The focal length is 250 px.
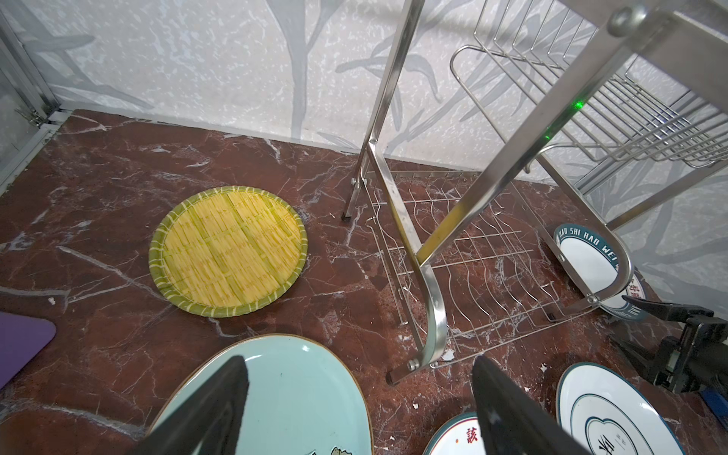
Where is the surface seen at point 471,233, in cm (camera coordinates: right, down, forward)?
(21.0, 1.2, 49.6)

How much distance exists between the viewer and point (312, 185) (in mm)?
447

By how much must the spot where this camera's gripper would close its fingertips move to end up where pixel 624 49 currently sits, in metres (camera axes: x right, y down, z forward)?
(0.100, -0.114, 0.003)

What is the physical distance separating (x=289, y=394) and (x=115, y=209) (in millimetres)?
312

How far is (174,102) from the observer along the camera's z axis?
0.45 m

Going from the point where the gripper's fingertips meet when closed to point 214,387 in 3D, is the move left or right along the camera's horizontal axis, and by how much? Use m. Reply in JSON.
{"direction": "left", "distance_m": 0.044}

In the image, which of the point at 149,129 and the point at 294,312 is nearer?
the point at 294,312

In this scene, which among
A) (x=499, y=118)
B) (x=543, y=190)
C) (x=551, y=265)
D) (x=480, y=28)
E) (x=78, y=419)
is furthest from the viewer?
(x=543, y=190)

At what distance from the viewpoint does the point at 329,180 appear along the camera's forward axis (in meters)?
0.46

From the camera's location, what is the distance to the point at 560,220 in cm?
61.4

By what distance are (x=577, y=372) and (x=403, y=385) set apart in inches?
10.55

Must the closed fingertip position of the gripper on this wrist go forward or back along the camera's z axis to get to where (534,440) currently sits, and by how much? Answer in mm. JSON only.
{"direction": "back", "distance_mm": 33}

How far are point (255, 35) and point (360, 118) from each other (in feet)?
0.70

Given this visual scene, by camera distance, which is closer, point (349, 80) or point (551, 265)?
point (349, 80)

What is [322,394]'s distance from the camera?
10.66 inches

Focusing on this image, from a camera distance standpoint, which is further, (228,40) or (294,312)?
(228,40)

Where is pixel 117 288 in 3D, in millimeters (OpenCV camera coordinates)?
(-272, 64, 282)

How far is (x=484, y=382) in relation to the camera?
0.09 meters

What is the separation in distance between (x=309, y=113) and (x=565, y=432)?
0.52 metres

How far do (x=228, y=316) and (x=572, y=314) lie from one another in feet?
1.68

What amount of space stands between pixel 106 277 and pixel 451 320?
43.5 cm

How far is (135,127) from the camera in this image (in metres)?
0.41

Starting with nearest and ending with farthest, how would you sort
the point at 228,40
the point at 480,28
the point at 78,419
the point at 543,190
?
the point at 78,419
the point at 228,40
the point at 480,28
the point at 543,190

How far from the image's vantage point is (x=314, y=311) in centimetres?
33.0

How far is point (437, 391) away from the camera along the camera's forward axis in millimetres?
319

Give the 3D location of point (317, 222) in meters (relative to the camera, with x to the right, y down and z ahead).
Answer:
(-0.072, -0.007, 0.407)

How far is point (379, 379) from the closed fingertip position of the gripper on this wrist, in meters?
0.25
